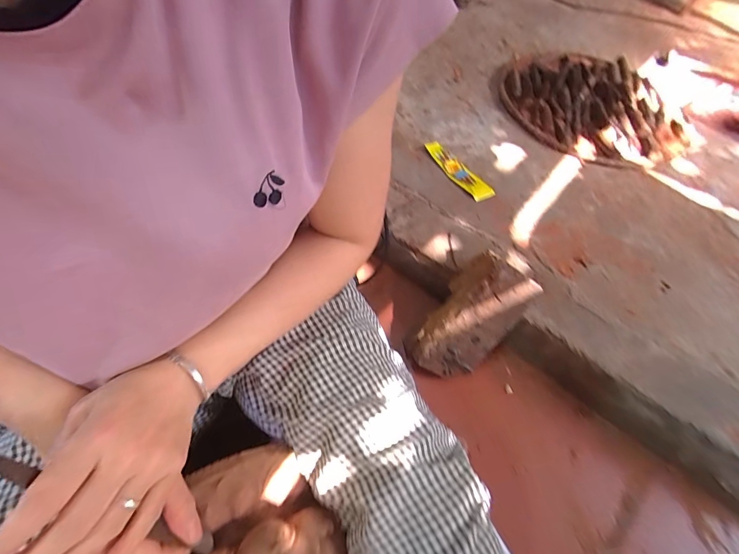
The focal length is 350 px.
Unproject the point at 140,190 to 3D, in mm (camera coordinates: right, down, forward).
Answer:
(-115, -43, 176)

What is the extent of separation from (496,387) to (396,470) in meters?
0.336

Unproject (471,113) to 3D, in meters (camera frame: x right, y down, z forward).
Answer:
(0.263, -0.423, 0.902)

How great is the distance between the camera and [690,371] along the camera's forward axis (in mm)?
532

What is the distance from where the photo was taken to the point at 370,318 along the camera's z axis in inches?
17.72

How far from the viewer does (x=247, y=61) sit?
167mm

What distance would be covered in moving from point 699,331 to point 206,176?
82.9 cm

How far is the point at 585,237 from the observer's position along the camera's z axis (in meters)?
0.714

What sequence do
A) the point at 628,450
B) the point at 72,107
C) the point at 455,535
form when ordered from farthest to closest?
the point at 628,450
the point at 455,535
the point at 72,107

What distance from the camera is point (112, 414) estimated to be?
234mm

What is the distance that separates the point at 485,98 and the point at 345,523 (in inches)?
39.05

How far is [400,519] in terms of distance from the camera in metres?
0.318

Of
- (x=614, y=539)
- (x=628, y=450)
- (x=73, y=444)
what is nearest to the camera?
(x=73, y=444)

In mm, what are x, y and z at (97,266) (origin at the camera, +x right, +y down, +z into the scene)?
(-151, -6, 193)

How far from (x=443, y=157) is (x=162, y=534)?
2.533 feet

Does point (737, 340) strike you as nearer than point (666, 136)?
Yes

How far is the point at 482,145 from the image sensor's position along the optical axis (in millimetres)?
842

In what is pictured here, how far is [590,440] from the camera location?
21.66 inches

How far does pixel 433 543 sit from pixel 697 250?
2.786 feet

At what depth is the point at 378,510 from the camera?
1.026ft

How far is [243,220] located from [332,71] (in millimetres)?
92

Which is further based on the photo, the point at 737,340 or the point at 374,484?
the point at 737,340

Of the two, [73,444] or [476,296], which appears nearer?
[73,444]
